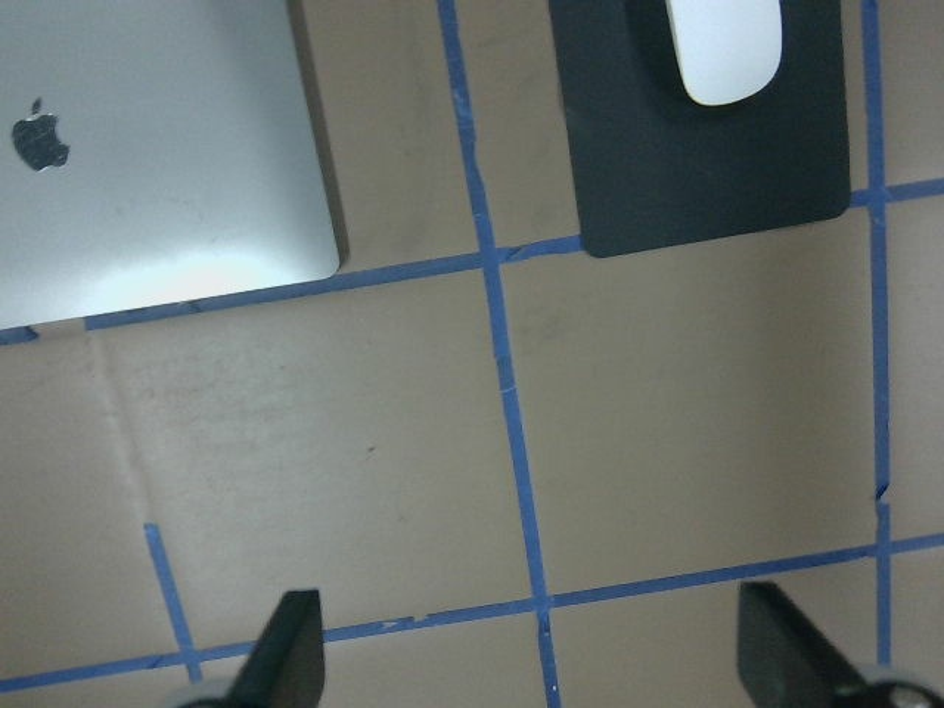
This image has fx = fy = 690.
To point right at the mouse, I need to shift 12.5 centimetres right and 20.3 centimetres up.
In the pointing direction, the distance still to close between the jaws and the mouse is 23.5 centimetres.
